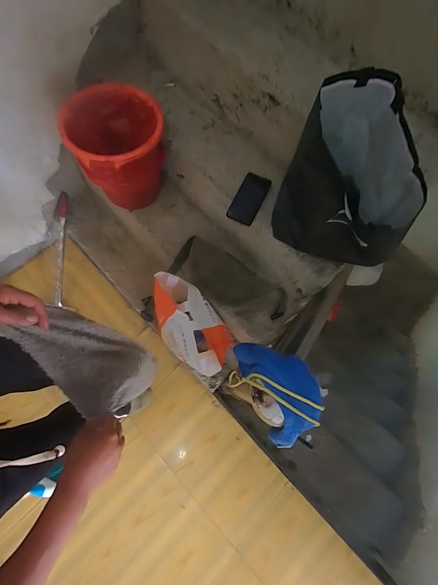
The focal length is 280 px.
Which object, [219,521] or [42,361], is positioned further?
[219,521]

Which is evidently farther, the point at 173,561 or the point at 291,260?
the point at 173,561

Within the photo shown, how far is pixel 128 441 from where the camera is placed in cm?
108.8

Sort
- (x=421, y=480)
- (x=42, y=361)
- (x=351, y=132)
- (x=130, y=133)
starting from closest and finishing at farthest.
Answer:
(x=42, y=361) → (x=351, y=132) → (x=130, y=133) → (x=421, y=480)

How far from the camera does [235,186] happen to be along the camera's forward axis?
30.71 inches

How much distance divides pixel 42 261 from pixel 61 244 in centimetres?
20.9

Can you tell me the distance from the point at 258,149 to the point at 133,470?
1205 millimetres

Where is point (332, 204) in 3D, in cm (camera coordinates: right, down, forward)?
(23.3, -18.1, 56.7)

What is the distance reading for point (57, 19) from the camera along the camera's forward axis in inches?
31.93

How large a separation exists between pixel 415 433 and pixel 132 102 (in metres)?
1.917

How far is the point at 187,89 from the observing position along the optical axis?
916mm

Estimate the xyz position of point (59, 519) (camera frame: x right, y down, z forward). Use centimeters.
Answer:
(-19.8, 28.2, 34.6)

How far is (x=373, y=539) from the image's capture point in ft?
3.875

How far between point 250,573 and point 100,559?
520 millimetres

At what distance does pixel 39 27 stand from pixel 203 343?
1.096 metres

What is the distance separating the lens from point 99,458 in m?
0.410

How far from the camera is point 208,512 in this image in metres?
1.020

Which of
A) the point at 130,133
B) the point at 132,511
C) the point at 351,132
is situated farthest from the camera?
the point at 132,511

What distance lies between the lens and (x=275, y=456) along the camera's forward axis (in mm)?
1318

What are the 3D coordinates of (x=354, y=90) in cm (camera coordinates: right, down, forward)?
(24.9, -37.1, 50.5)

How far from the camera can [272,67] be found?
723mm

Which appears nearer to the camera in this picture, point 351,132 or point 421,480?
point 351,132

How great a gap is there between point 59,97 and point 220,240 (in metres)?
0.746
